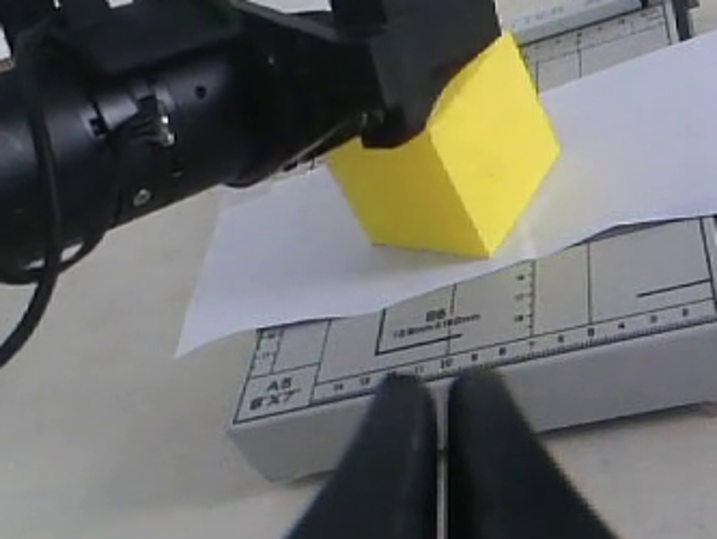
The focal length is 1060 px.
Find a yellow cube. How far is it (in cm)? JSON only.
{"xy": [446, 192], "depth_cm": 37.0}
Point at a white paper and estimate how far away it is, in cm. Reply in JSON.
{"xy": [713, 121], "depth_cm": 39.5}
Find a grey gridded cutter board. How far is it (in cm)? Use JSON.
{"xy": [603, 328], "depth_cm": 33.4}
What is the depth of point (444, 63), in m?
0.336
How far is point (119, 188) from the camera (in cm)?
28.8
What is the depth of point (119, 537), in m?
0.404
